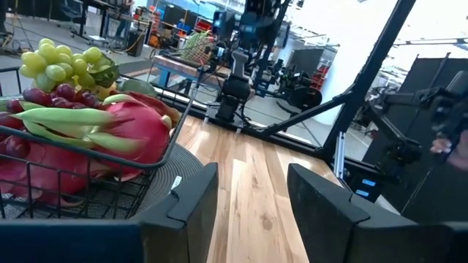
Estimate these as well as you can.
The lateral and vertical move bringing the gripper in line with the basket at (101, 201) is eighteen centimetres to the left and thirteen centimetres down.
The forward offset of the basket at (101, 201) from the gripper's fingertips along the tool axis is sixteen centimetres.
